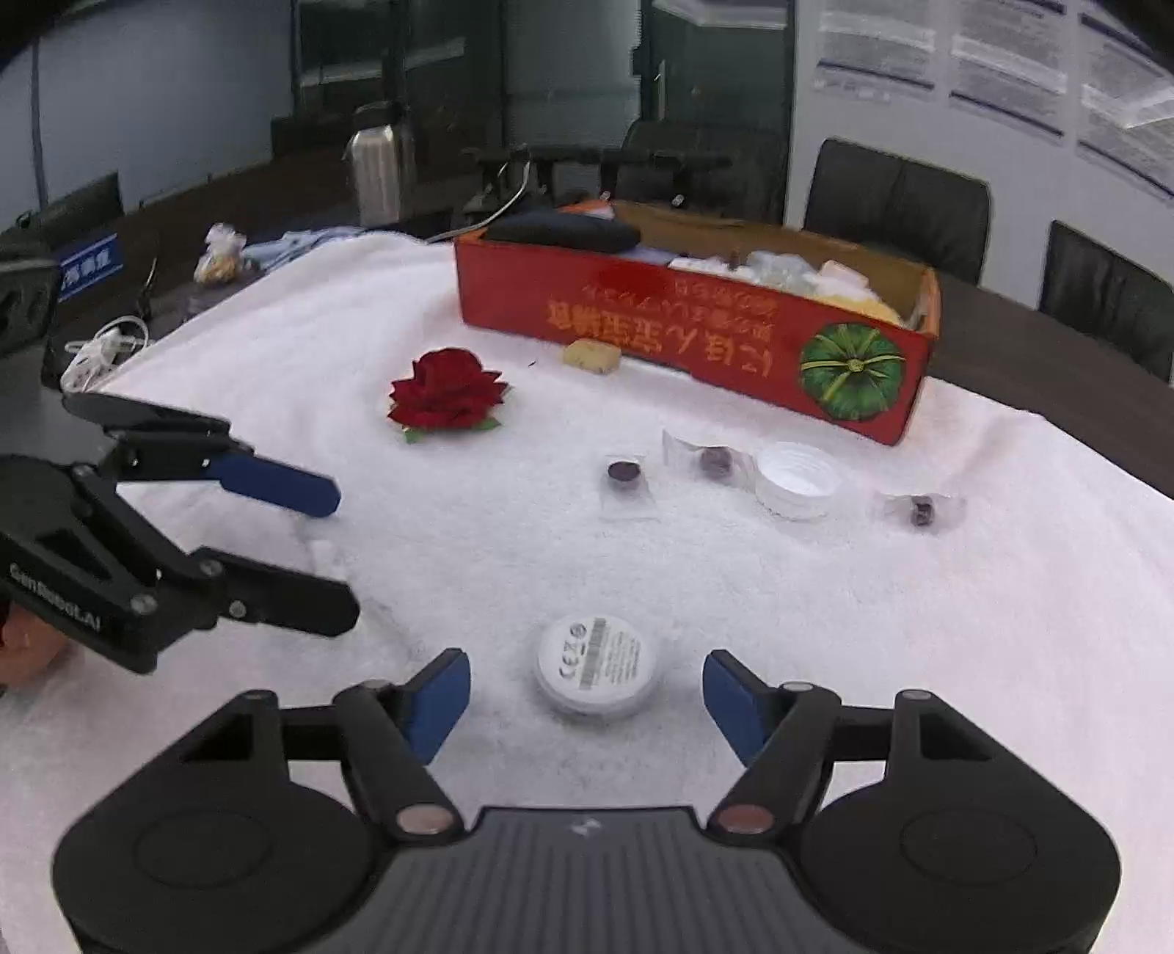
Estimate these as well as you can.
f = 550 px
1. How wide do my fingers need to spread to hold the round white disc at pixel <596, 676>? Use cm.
The width across the round white disc at pixel <596, 676> works out to 3.8 centimeters.
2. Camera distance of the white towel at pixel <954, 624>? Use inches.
From the lens, the white towel at pixel <954, 624> is about 7.2 inches away.
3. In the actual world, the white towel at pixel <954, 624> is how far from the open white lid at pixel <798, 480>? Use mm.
Measured in 3D, the distance from the white towel at pixel <954, 624> to the open white lid at pixel <798, 480> is 94 millimeters.
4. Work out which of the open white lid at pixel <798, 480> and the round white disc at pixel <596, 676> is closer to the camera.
Comparing how far the open white lid at pixel <798, 480> and the round white disc at pixel <596, 676> are from the camera, the nearer is the round white disc.
